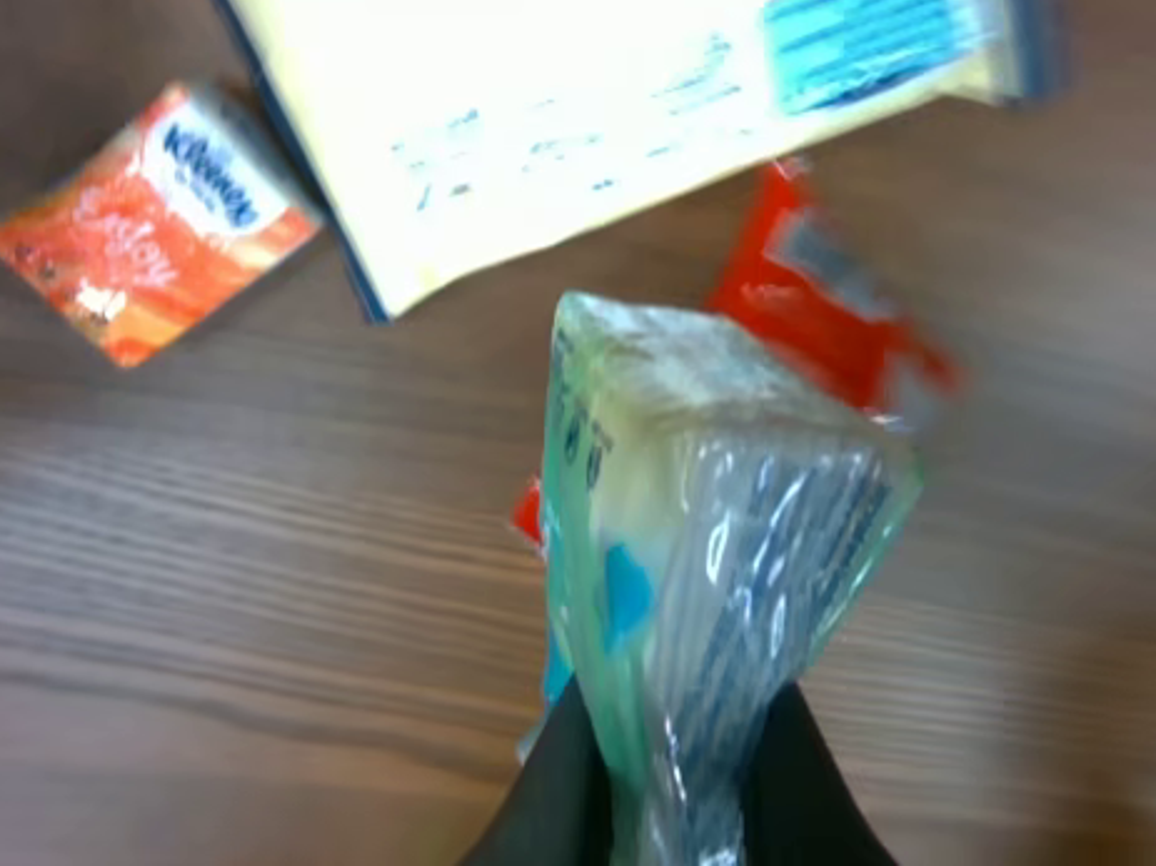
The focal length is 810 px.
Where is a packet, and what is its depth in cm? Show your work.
Pixel: (176, 218)
Edges: (50, 302), (265, 143)
Span in the image = √((265 − 50)² + (302 − 143)²) = 267 px
True span ≈ 7.8 cm
Distance = focal length × true span / span in the image = 810 × 7.8 / 267 = 23.7 cm
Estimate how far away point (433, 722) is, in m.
0.36
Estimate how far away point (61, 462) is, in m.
0.28
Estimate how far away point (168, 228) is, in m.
0.23
